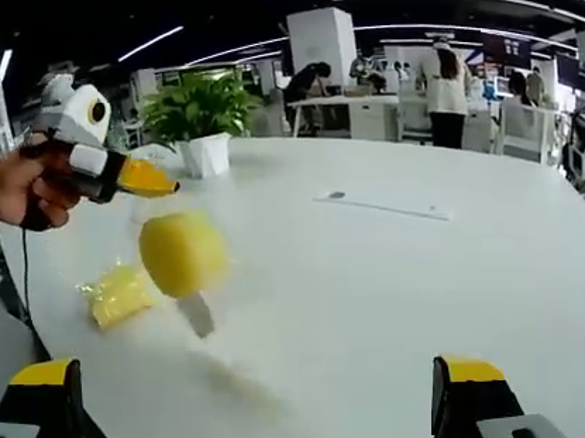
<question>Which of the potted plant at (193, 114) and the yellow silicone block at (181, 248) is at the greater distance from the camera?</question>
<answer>the potted plant</answer>
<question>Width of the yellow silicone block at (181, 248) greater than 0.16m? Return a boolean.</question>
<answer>false</answer>
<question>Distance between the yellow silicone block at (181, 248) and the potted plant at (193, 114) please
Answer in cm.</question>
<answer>62.0cm</answer>
